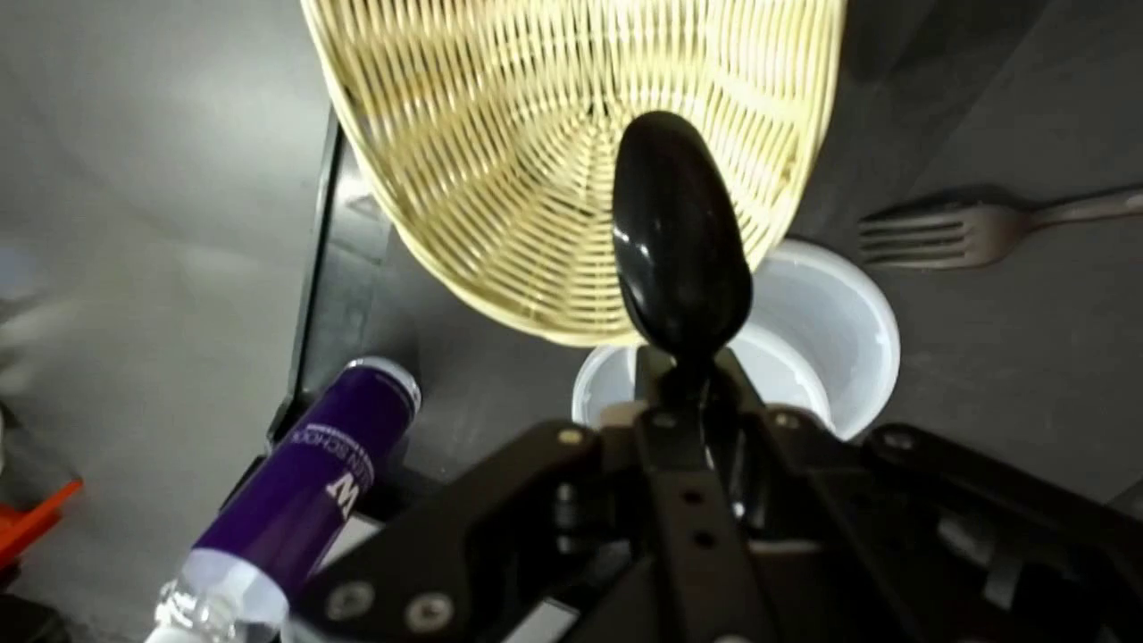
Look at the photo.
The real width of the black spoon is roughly 2.9 cm.
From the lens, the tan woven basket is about 27.8 cm away.
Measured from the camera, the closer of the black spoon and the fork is the black spoon.
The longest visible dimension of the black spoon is 6.1 cm.
